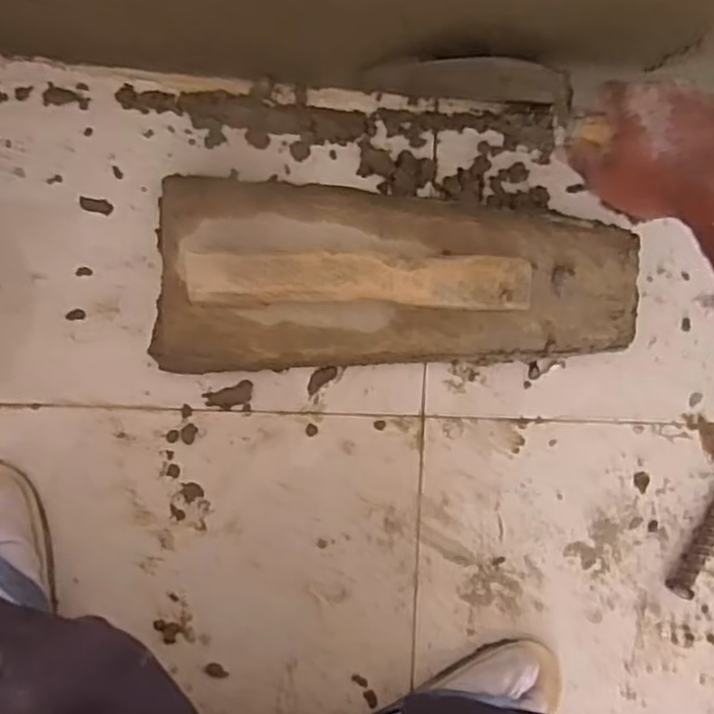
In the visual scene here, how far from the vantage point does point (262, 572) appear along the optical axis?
24.28 inches

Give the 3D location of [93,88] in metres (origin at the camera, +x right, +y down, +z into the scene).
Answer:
(-0.217, -0.222, 0.591)

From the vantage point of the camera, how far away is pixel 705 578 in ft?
2.25

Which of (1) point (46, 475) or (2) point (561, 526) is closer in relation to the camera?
(1) point (46, 475)

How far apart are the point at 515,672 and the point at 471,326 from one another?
29.8 centimetres

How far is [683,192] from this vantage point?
450mm

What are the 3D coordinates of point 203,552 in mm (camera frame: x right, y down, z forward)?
(-130, 166, 608)

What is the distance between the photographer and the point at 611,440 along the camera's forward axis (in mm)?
664

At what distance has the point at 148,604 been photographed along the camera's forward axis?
0.60m

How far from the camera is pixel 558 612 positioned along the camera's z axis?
65.8 centimetres

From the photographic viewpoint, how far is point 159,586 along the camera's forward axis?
23.64 inches

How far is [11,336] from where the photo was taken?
22.89 inches

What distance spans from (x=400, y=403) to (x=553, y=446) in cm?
14.8

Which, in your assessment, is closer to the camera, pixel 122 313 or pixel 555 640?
pixel 122 313

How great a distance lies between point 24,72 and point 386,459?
441 millimetres

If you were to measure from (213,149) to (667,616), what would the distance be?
59.4 cm

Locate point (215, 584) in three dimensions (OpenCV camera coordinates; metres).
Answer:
(-0.121, 0.194, 0.611)

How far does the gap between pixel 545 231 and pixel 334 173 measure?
191mm

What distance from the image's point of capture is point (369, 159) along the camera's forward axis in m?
0.62

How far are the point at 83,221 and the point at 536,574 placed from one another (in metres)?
0.50

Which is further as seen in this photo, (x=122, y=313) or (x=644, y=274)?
(x=644, y=274)
